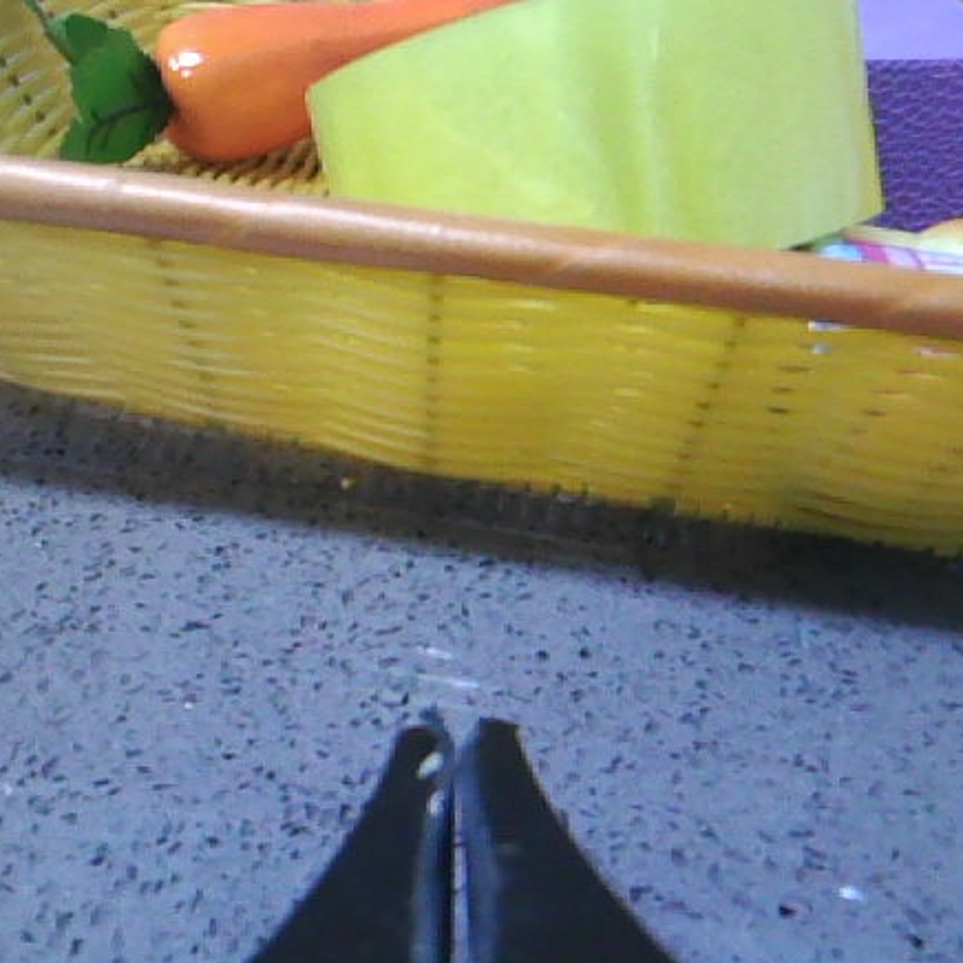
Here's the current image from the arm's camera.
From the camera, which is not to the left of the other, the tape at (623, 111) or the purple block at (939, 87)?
The purple block.
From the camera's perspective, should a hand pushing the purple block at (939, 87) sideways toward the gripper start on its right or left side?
Right.
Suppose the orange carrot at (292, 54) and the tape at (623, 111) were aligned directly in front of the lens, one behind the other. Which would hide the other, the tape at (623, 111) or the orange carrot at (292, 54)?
The tape.
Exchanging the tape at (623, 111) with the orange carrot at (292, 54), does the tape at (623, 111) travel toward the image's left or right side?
Left.
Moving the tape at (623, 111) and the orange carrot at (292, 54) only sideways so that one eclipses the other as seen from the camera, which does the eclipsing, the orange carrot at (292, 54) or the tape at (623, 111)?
The tape.
